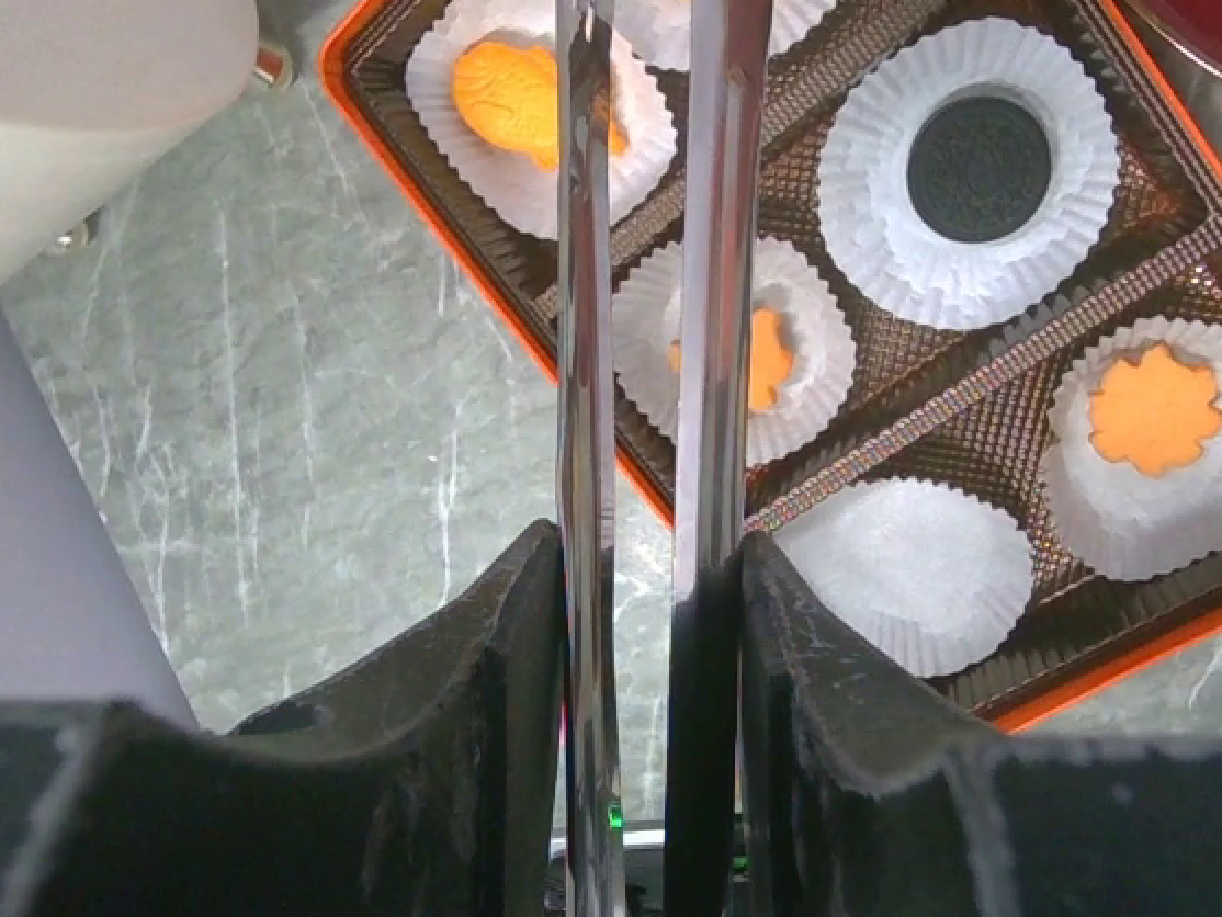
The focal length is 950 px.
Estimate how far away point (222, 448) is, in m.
0.427
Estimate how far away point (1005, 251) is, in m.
0.317
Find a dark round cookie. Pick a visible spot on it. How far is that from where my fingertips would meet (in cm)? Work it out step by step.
Where the fingertips would meet: pixel (658, 541), depth ≈ 14.9 cm
Dark round cookie: pixel (981, 143), depth ≈ 30.3 cm
Forward = object depth - fingertip depth = 30.3 - 14.9 = 15.4 cm
Right of the fingertips ≈ 9.7 cm
Down from the fingertips ≈ -10.9 cm
Straight-line distance = √(forward² + right² + down²) = √(15.4² + 9.7² + (-10.9)²) = 21.2 cm
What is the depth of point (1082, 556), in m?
0.330
